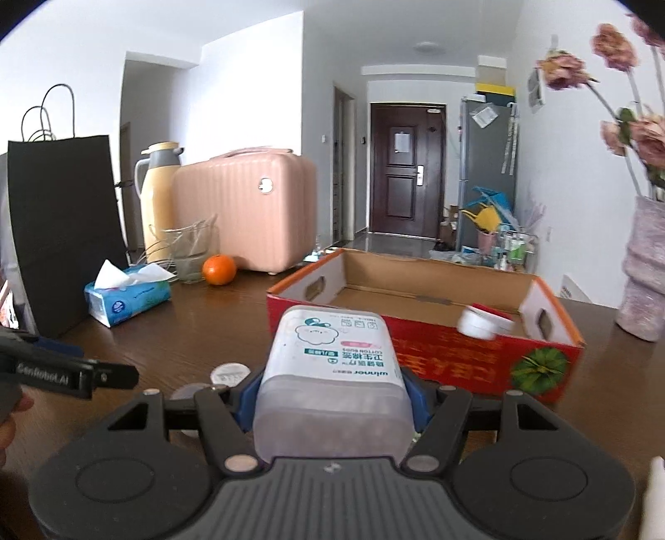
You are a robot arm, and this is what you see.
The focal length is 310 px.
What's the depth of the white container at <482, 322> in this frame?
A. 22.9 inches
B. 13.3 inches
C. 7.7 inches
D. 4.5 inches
C.
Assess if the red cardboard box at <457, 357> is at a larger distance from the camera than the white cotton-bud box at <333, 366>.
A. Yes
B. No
A.
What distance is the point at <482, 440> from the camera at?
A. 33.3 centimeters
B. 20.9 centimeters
B.
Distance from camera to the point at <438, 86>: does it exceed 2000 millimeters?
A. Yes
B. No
A.
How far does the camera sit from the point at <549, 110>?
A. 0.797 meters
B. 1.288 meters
B.
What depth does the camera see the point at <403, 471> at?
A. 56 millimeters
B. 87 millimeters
A.
